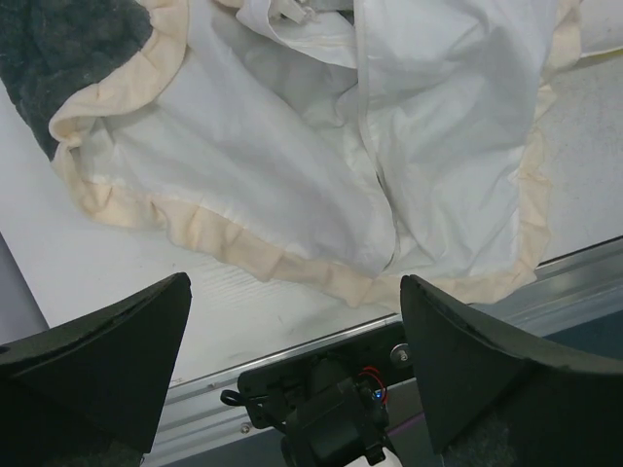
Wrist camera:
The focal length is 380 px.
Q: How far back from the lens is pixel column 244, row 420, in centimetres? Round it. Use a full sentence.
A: Relative to the camera, pixel column 244, row 420 sits at a depth of 44cm.
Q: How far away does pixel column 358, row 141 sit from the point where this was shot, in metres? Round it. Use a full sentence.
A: Pixel column 358, row 141 sits 0.37m from the camera.
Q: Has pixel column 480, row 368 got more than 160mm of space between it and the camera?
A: No.
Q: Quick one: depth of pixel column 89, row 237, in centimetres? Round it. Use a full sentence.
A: In this image, the depth of pixel column 89, row 237 is roughly 38cm.
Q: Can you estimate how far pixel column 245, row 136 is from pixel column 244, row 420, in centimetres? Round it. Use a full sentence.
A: The distance separating pixel column 244, row 420 and pixel column 245, row 136 is roughly 32cm.
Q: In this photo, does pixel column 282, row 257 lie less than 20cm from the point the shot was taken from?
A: No.
